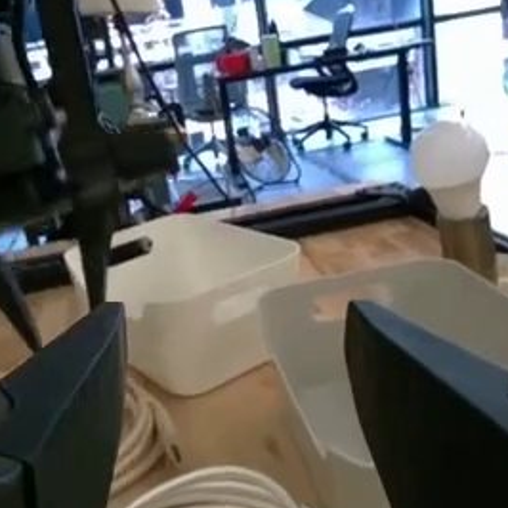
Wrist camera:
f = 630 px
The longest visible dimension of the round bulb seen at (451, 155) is 7.6 cm.
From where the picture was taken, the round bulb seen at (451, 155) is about 46.9 cm away.
